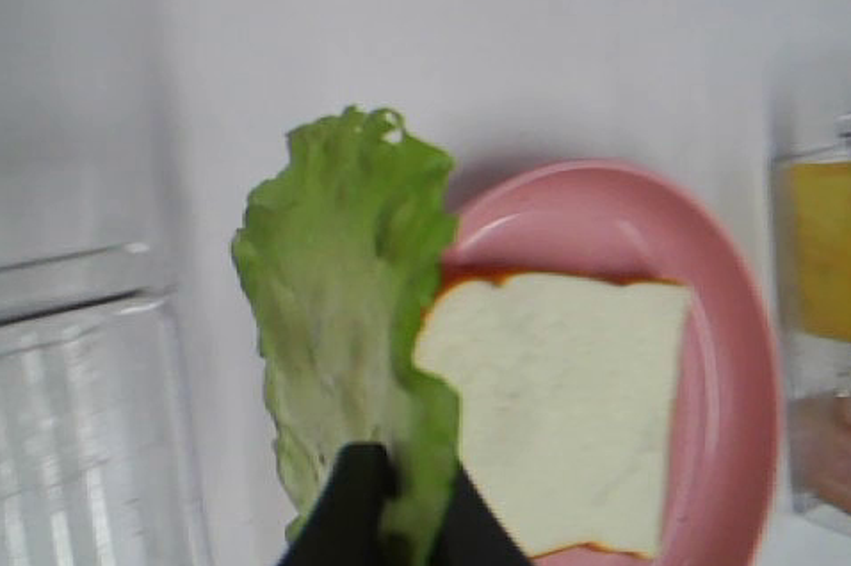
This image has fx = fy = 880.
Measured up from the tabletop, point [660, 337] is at 25 millimetres.
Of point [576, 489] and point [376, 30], point [376, 30] is lower.
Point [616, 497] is 27 millimetres above the tabletop.
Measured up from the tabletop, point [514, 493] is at 29 millimetres.
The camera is 261 millimetres above the tabletop.
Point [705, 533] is 18 millimetres above the tabletop.
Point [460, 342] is 26 millimetres above the tabletop.
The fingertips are 160 millimetres off the tabletop.
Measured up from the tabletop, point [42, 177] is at 0 millimetres.
